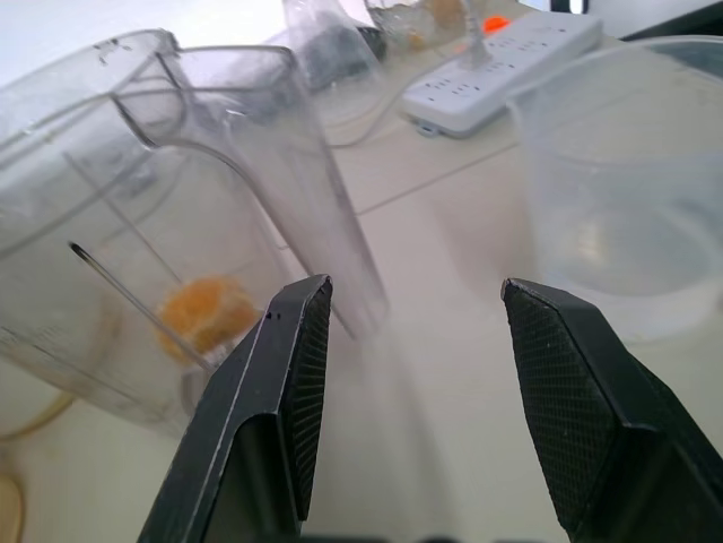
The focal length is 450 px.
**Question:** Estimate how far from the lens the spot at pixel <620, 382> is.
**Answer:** Around 6.1 cm.

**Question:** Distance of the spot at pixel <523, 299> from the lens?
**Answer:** Around 8.9 cm.

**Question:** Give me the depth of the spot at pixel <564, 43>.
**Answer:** Around 40.1 cm.

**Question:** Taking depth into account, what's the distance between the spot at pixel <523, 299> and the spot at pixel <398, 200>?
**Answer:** Around 25.4 cm.

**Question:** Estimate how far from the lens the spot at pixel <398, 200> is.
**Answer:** Around 33.7 cm.

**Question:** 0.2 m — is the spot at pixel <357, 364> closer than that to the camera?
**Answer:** No.

